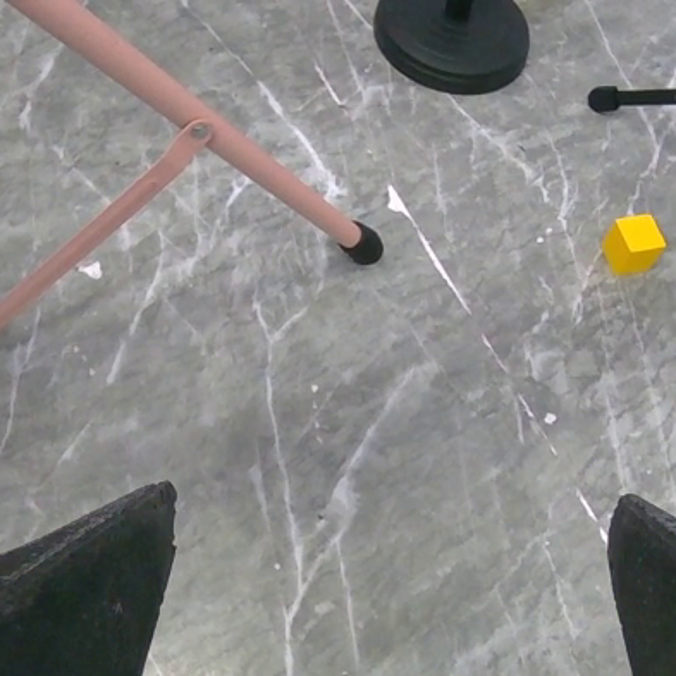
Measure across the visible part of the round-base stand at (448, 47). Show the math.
Actual size: about 10.4 cm
Edge pixels: (379, 47), (528, 47)
Size in pixels = 528 - 379 = 149 px
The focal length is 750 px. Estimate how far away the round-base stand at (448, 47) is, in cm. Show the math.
Distance from the camera = focal length * actual size / size in pixels = 750 * 10.4 / 149 = 52.3 cm
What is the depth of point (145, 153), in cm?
43.5
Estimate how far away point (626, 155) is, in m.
0.50
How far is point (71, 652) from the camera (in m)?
0.10
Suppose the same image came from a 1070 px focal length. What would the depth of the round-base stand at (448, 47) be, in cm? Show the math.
Distance from the camera = focal length * actual size / size in pixels = 1070 * 10.4 / 149 = 74.7 cm
